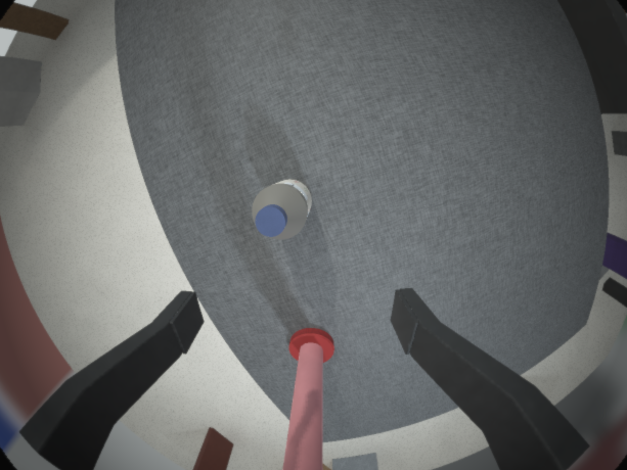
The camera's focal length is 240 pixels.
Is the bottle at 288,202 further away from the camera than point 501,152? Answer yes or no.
no
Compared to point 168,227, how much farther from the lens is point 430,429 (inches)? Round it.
46
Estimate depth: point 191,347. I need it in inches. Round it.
52
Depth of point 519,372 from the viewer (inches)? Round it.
19
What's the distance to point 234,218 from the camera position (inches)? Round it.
15
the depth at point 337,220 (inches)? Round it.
15
